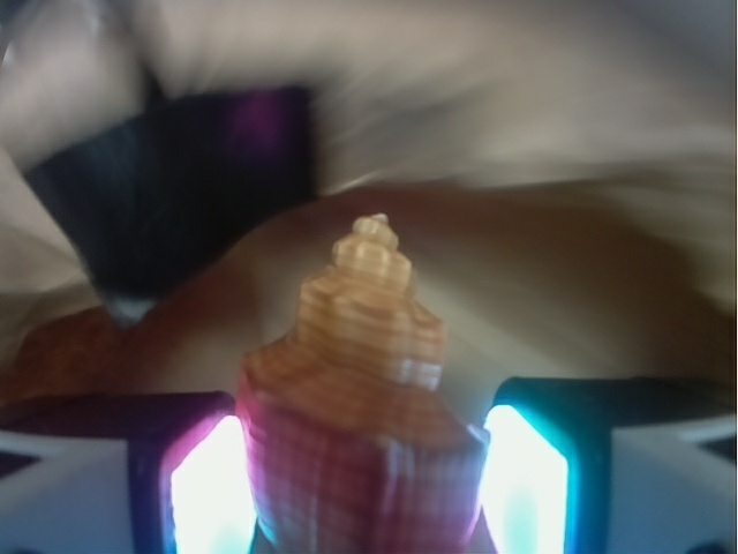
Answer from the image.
> Distance of the spot at pixel (525, 368) from the lens (mm)?
Seen from the camera, the spot at pixel (525, 368) lies at a depth of 140 mm.
> How far is the spot at pixel (525, 368) located from the spot at pixel (517, 352) (mm)?
Going straight from the spot at pixel (525, 368) to the spot at pixel (517, 352) covers 7 mm.
> What depth does the camera see the spot at pixel (517, 352) at (mm)?
The spot at pixel (517, 352) sits 140 mm from the camera.
